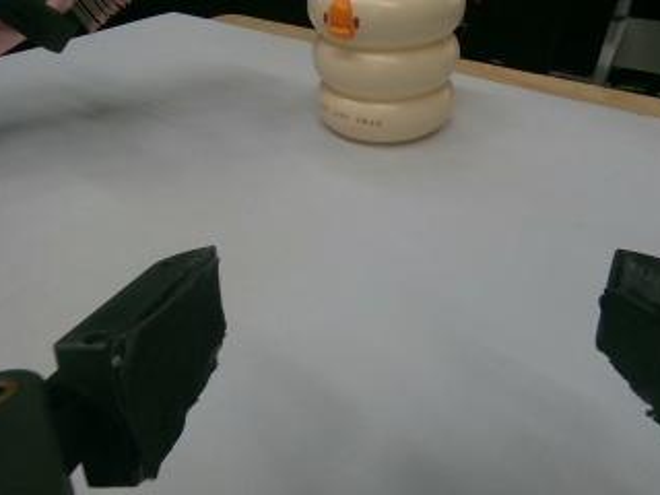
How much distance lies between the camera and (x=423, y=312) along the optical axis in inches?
7.80

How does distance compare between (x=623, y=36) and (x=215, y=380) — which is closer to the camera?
(x=215, y=380)

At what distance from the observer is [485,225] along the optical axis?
0.790 feet

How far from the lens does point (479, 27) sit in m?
1.87

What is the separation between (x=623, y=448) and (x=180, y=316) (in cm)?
15.4

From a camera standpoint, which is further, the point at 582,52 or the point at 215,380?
the point at 582,52

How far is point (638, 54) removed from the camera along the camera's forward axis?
4.522ft

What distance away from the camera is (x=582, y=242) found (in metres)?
0.22

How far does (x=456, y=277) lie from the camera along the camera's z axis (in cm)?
21.3

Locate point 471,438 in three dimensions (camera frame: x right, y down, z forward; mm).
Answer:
(50, 67, 153)

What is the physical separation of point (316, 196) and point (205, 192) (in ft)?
0.23

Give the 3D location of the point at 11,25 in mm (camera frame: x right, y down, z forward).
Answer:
(-190, -133, 282)

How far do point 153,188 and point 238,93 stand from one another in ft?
0.50

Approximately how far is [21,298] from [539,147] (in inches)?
12.47

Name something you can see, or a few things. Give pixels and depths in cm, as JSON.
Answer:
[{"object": "cream pot", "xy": [382, 71], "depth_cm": 27.7}]

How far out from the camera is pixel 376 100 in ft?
0.96

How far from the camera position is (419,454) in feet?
0.49

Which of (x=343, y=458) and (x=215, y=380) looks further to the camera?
(x=215, y=380)
